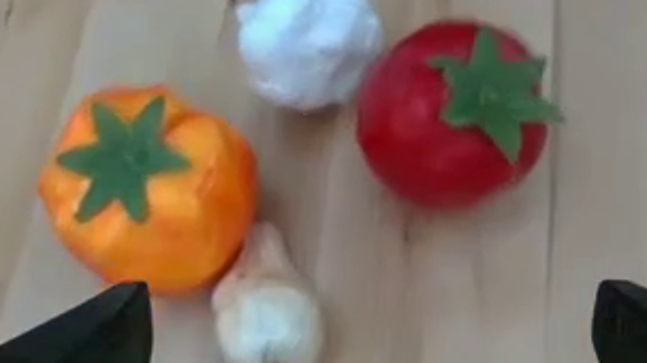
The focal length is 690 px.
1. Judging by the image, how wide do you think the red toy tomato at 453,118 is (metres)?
Approximately 0.065 metres.
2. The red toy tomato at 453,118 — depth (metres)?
Approximately 0.219 metres.
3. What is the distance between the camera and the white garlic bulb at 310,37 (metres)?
Approximately 0.263 metres.
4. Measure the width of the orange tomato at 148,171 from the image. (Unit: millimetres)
Approximately 74 millimetres.
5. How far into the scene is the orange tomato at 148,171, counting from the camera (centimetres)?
Approximately 23.4 centimetres.
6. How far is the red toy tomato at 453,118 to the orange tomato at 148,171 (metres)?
Approximately 0.103 metres.
